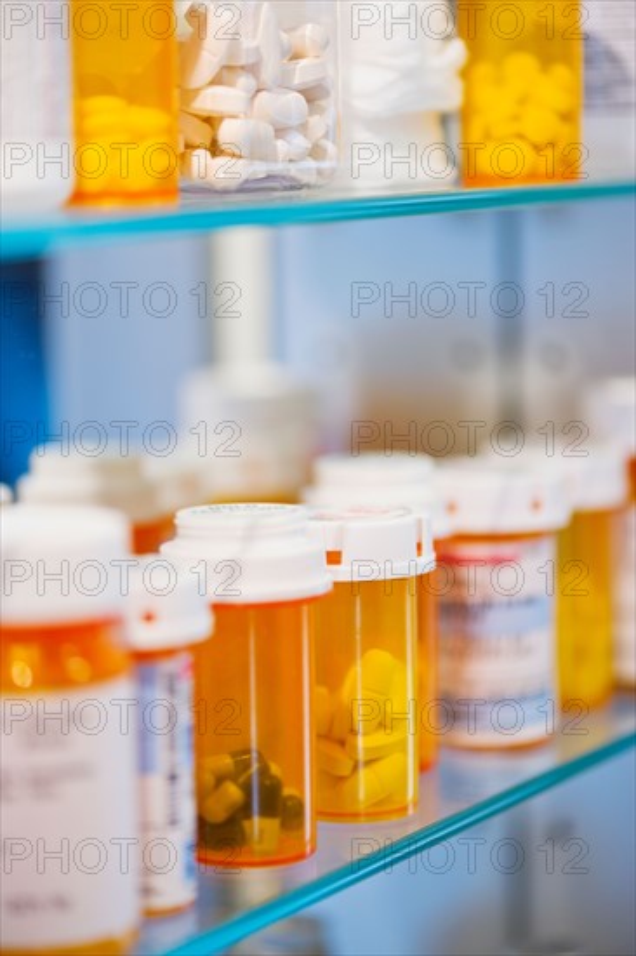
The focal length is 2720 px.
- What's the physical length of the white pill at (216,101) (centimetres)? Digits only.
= 1.6
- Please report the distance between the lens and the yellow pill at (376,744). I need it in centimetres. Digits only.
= 64.6
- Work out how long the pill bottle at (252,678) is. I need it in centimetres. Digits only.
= 8.1
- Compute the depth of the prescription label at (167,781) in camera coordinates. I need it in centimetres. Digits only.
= 57.8
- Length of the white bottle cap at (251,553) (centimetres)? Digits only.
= 3.7
